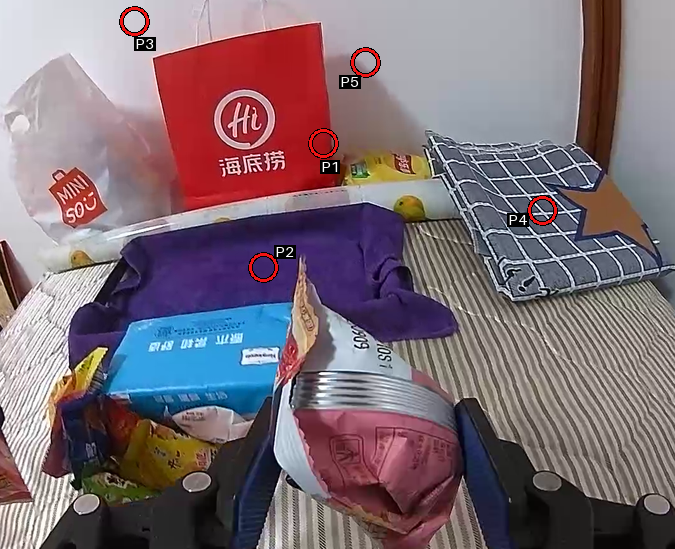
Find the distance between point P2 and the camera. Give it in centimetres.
45.7 cm.
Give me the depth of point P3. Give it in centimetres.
48.8 cm.
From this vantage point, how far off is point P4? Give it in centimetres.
44.6 cm.
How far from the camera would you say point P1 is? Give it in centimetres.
50.6 cm.
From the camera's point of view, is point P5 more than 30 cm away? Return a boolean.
True
